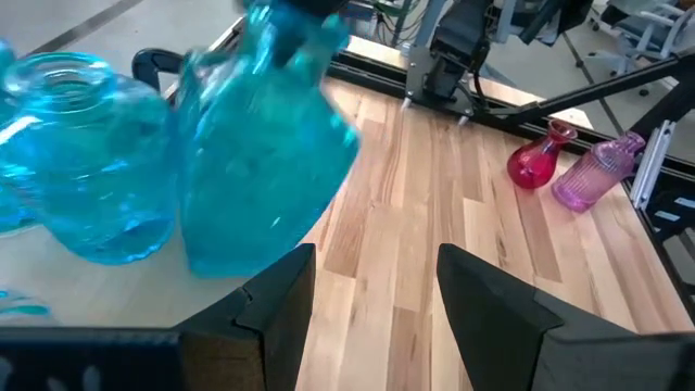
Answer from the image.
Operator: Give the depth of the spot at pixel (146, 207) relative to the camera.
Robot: Its depth is about 15.3 cm.
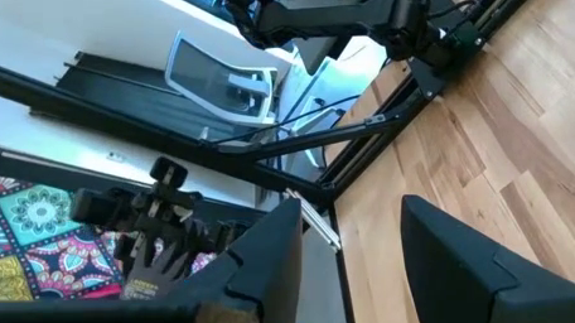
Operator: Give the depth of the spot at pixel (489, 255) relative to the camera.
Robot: Its depth is about 7.1 cm.
